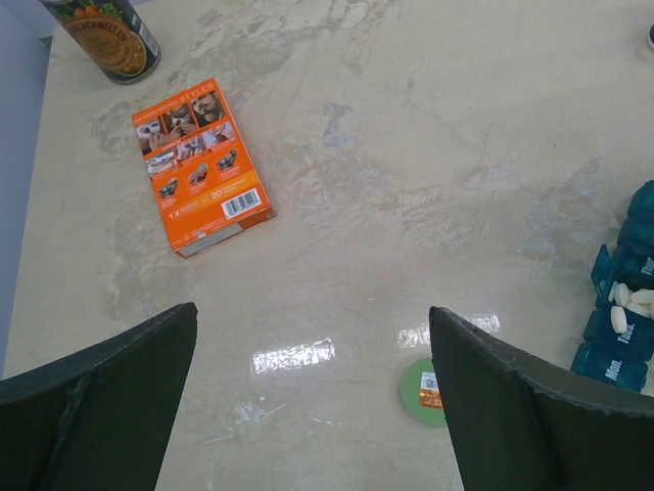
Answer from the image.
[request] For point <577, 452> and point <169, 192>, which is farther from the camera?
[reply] point <169, 192>
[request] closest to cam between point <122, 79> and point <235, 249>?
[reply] point <235, 249>
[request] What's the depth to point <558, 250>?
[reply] 33.2 centimetres
